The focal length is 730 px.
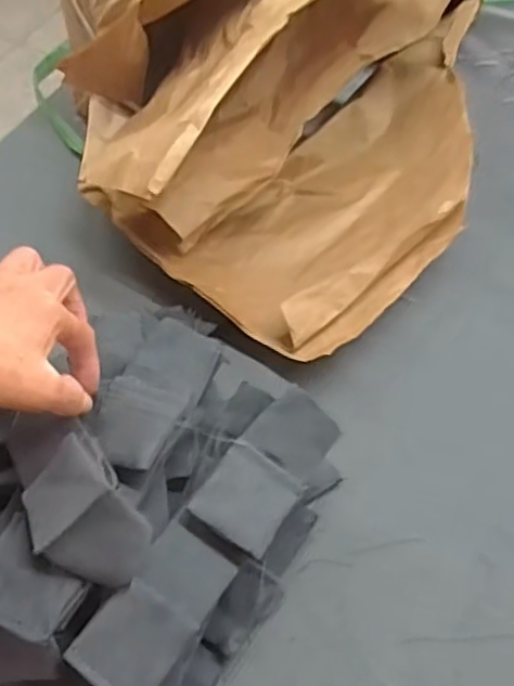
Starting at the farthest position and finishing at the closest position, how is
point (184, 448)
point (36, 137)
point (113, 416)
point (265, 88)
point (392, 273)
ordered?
point (36, 137), point (265, 88), point (392, 273), point (184, 448), point (113, 416)

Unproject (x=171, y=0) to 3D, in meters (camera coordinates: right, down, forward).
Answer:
(-0.058, -0.227, 0.505)

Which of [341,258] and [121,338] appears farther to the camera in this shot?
[341,258]

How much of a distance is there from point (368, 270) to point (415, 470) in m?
0.144

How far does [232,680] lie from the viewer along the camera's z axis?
1.325 ft

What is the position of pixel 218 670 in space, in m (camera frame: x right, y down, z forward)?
(-0.022, 0.190, 0.404)

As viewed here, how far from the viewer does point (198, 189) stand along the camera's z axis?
0.540m

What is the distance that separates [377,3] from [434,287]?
22.3cm

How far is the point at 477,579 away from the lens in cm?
43.9

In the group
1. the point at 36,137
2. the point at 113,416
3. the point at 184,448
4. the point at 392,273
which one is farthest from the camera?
the point at 36,137

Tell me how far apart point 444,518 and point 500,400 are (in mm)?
102

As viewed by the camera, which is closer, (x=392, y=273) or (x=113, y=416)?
(x=113, y=416)

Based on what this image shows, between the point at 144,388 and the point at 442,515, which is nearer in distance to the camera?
the point at 144,388

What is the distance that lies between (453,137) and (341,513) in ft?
1.046

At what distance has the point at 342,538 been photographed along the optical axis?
1.496 ft

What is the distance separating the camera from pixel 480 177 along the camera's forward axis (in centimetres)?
66.3

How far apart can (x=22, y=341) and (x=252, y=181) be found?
0.274m

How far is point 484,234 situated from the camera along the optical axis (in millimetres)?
625

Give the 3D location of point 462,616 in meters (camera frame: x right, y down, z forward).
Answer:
(0.122, 0.163, 0.429)

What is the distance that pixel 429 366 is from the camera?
539 millimetres

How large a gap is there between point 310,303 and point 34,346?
0.225 metres

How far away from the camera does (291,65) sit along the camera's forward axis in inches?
23.88

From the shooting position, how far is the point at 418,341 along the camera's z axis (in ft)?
1.814
